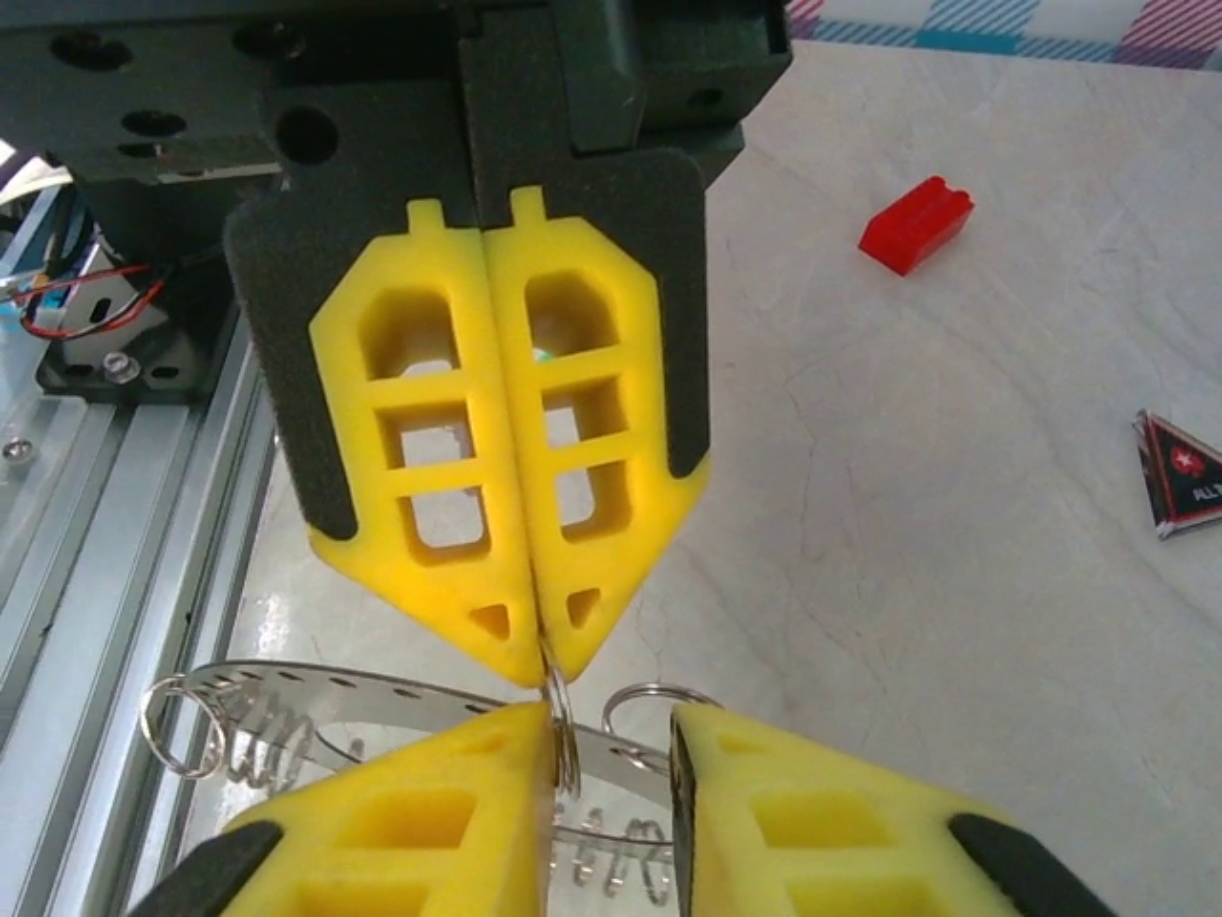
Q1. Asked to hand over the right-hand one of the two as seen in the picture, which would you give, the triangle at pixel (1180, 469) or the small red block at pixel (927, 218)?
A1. the triangle

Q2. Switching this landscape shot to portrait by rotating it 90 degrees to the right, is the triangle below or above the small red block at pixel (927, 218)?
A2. below

